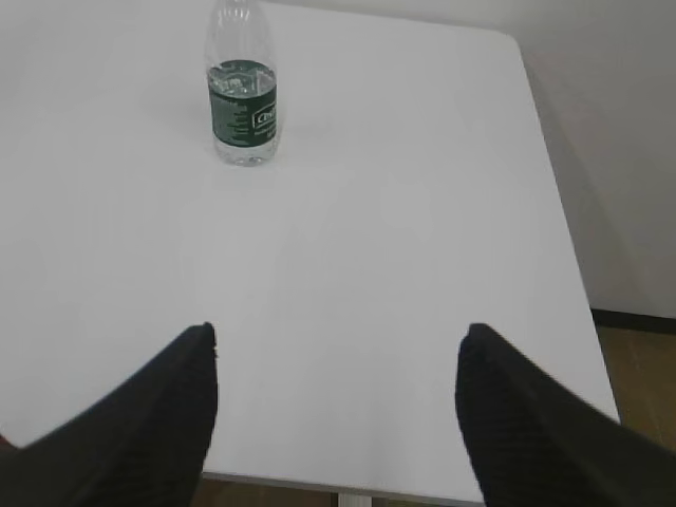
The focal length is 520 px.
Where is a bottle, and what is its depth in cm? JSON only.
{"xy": [238, 53], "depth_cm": 42.1}
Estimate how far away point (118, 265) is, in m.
0.41
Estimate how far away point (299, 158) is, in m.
0.51
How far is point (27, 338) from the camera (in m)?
0.36
